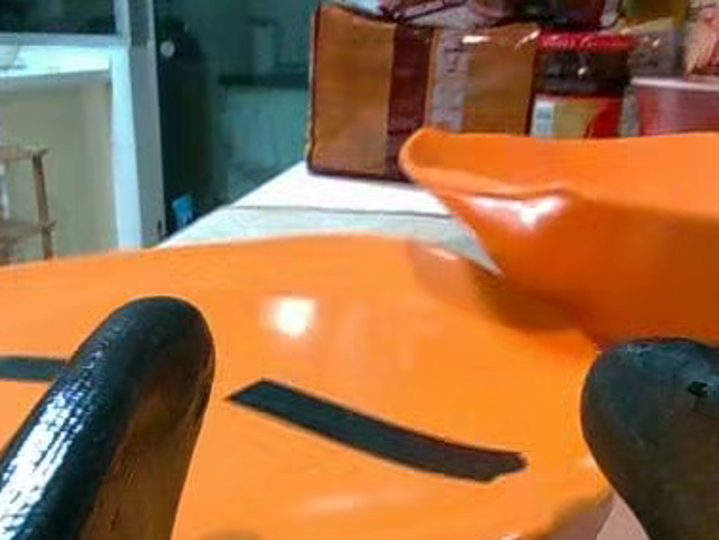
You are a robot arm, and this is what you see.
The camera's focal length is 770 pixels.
What depth does the camera see the spot at (426,134) at? Measure in m.
=> ~0.337 m
Of the spot at (86,485) and the spot at (428,115), which one is farther from the camera?
=> the spot at (428,115)
Is the distance from the camera to the spot at (494,531) smaller than the distance from the camera to the spot at (327,166)? Return a boolean.
=> true
Which is the far one, the spot at (290,533) or the spot at (23,319)?
=> the spot at (23,319)
How far would I have to move to get from the spot at (86,485) to the spot at (426,134) in a straight line? Measure in m.
=> ~0.288 m
